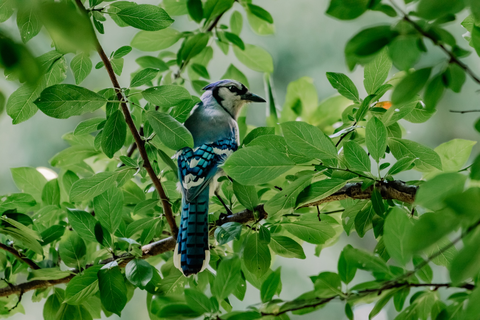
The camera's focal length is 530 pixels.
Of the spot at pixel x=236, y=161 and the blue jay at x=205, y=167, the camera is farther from the blue jay at x=205, y=167.
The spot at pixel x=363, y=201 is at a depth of 55.8 cm.
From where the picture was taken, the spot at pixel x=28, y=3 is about 35.3 cm away.
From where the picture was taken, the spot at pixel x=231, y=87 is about 91.4 cm away.
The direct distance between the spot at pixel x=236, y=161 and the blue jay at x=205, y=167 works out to 24.5 cm.
